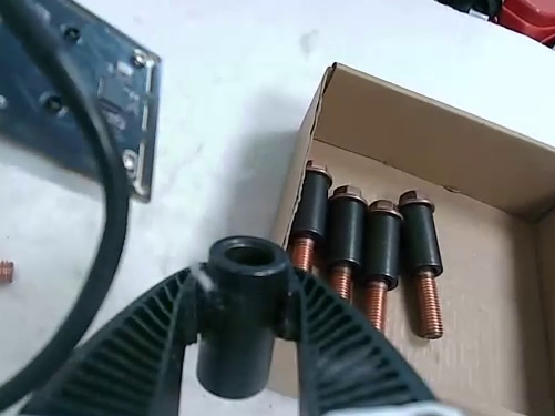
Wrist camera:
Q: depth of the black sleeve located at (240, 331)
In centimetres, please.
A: 12.4 cm from the camera.
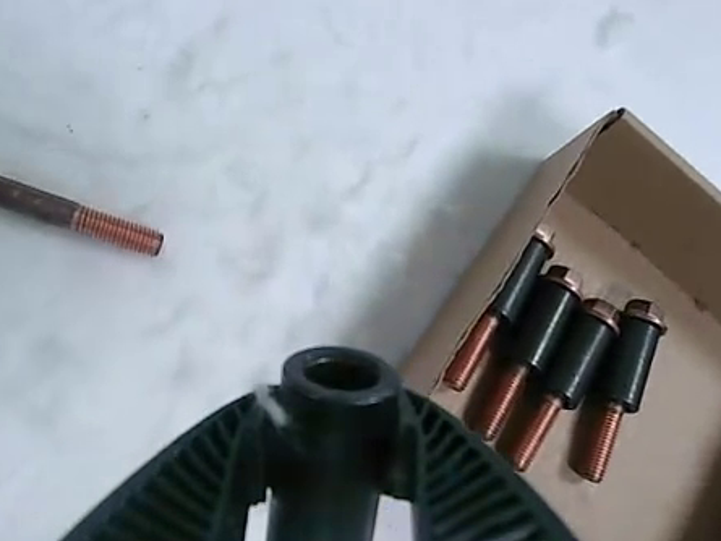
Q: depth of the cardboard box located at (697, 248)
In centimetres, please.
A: 29.3 cm from the camera.
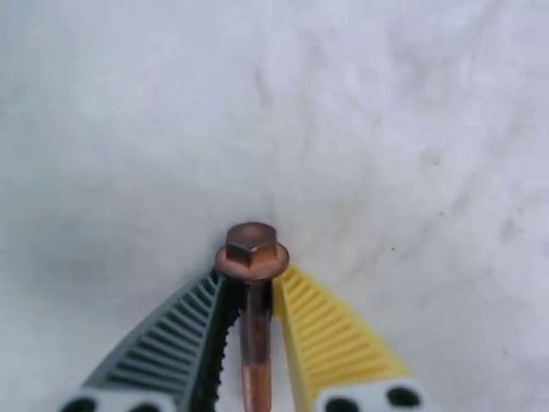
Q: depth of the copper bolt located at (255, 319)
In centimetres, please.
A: 11.7 cm from the camera.
